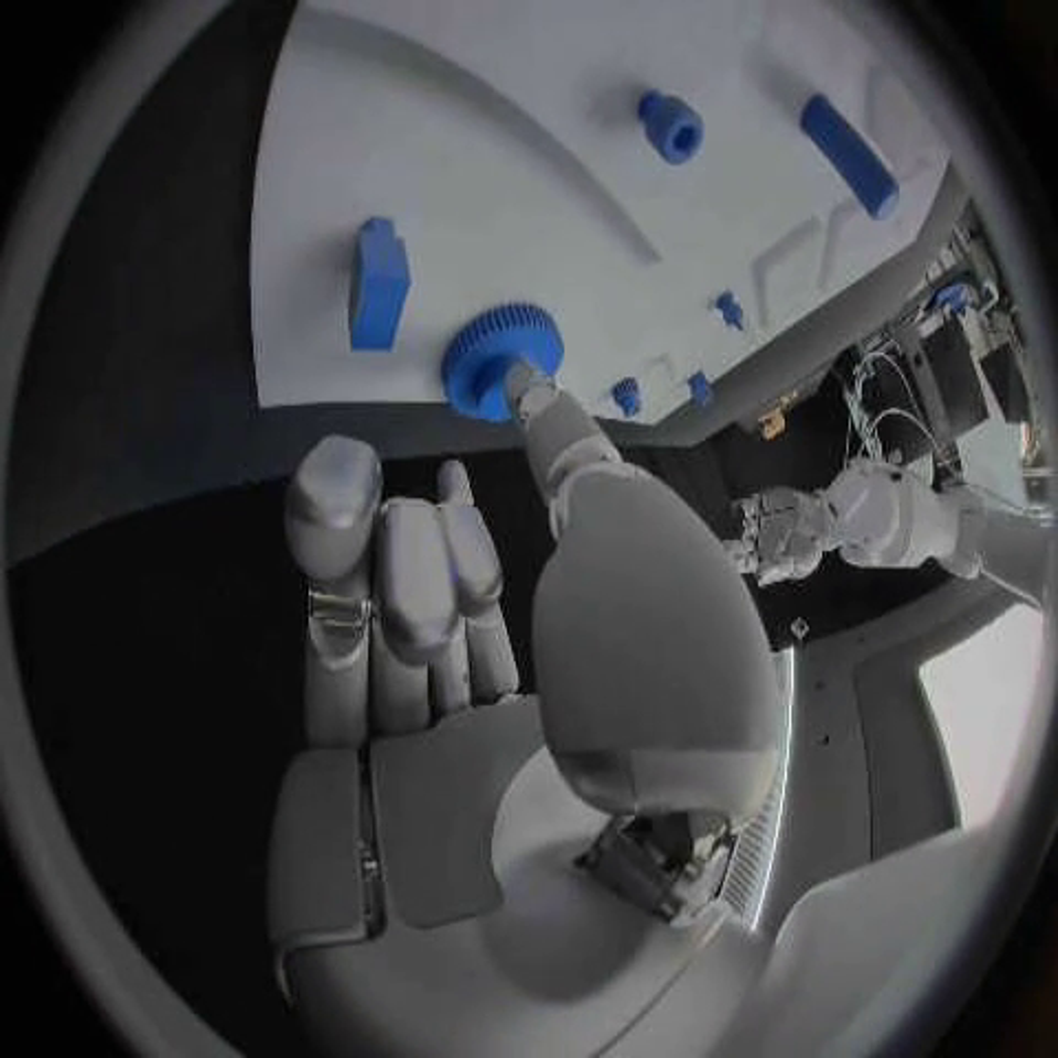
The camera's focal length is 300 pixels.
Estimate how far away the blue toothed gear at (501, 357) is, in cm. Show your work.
True span ≈ 5.5 cm
Edge pixels: (453, 403), (547, 314)
Apparent span = √((547 − 453)² + (403 − 314)²) = 129 px
Depth = focal length × true span / apparent span = 300 × 5.5 / 129 = 12.8 cm
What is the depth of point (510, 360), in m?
0.122
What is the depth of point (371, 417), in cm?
14.9
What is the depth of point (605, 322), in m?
0.146
